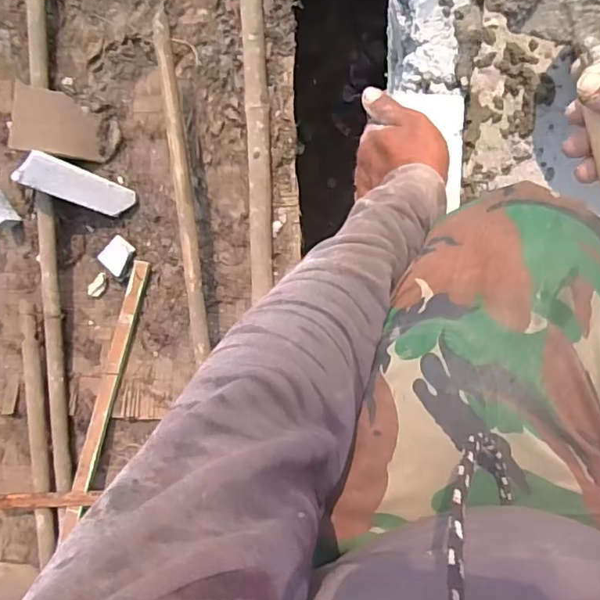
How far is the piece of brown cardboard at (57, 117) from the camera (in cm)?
125.8
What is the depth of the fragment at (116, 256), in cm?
132.4
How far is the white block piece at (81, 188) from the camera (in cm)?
125.1
